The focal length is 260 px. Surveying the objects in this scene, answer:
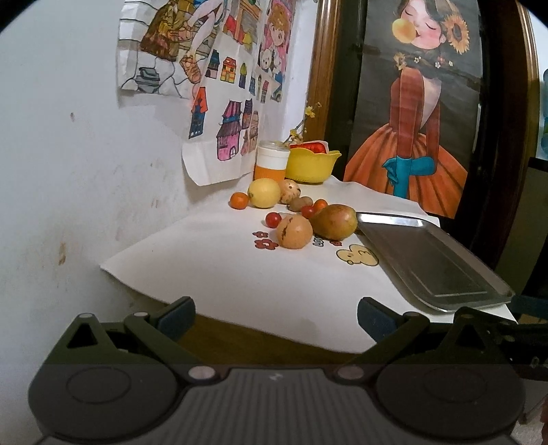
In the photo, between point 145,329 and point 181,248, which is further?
point 181,248

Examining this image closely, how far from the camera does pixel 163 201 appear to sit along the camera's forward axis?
31.8cm

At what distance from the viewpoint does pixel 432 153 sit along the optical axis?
0.941m

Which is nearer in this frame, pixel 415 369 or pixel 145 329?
pixel 415 369

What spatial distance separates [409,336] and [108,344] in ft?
0.329

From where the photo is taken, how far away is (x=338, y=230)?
0.353 metres

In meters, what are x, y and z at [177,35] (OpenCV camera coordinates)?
(-0.124, -0.253, 0.225)

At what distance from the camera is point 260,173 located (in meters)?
0.633

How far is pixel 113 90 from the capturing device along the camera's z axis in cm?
17.9

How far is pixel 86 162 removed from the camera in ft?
0.588

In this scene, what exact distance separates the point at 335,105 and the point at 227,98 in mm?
745

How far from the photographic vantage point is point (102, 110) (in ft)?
0.579

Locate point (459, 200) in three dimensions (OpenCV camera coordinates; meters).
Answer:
(0.891, -0.177, 0.988)

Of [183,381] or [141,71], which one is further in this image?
[141,71]

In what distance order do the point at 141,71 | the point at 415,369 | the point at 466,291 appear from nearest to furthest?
the point at 415,369 → the point at 141,71 → the point at 466,291

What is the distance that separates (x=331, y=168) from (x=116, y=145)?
24.27 inches

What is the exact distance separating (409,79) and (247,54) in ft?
2.760

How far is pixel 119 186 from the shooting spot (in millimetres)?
233

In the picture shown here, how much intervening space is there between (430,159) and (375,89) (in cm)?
39.4

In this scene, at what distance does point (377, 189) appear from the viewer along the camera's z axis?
1.069 metres

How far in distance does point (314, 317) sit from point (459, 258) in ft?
1.083

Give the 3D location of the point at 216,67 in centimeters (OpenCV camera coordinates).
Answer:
(-9.5, -27.0, 33.0)

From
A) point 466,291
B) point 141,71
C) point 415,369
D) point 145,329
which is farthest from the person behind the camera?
point 466,291
